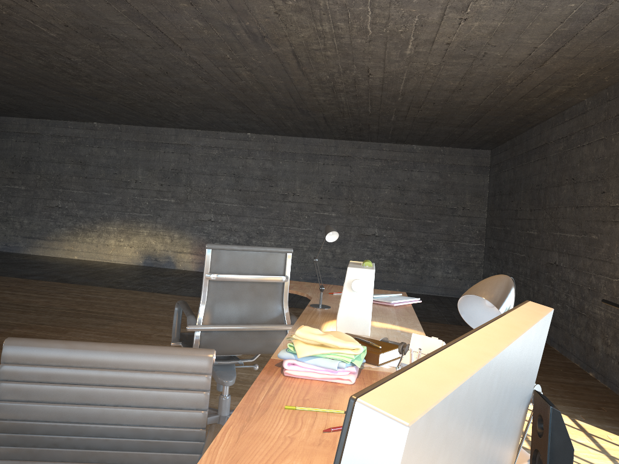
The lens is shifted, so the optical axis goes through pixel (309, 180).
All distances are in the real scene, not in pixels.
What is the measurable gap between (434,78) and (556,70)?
102 cm

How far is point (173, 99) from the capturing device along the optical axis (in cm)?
710

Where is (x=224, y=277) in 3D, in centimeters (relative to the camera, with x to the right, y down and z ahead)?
(-40, 46, 253)

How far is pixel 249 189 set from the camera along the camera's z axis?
975 cm

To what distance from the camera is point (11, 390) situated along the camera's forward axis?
3.97 ft

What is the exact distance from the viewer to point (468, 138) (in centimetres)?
817

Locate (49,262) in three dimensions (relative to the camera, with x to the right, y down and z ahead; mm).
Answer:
(-4515, 1429, 9257)

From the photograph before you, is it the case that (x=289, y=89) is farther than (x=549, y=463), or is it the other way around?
(x=289, y=89)

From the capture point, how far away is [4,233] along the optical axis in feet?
33.6

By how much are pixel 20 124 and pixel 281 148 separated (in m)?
5.16

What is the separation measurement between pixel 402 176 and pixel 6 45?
643cm

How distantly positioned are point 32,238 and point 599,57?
9.89 meters

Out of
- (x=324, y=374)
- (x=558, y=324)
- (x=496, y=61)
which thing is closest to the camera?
(x=324, y=374)

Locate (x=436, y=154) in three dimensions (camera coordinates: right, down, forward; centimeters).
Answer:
(223, -45, 942)

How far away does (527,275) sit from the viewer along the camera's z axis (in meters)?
6.63

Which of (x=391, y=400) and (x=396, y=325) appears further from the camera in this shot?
(x=396, y=325)

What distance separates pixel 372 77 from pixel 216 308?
3.16 metres

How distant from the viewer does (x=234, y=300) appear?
2582 mm

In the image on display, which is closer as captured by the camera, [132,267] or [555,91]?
[555,91]

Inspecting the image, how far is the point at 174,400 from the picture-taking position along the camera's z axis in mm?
1245

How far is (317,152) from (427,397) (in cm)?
940

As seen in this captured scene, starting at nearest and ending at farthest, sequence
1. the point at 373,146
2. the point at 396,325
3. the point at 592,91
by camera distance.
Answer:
the point at 396,325 < the point at 592,91 < the point at 373,146

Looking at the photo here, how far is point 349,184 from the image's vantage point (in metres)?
9.55
